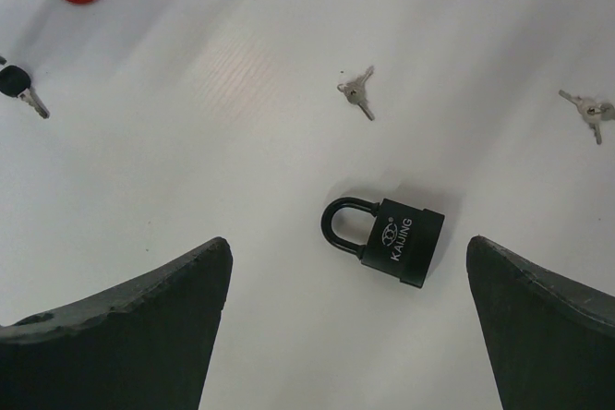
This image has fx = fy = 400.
In the camera image, which way does the gripper travel when it goes straight from the black padlock over to the key seen at column 12, row 78: right or left? -> left
If some code reports x(the key seen at column 12, row 78) > x(the black padlock) for this photo, which way across the image, right or left, does its x-axis run? -> left
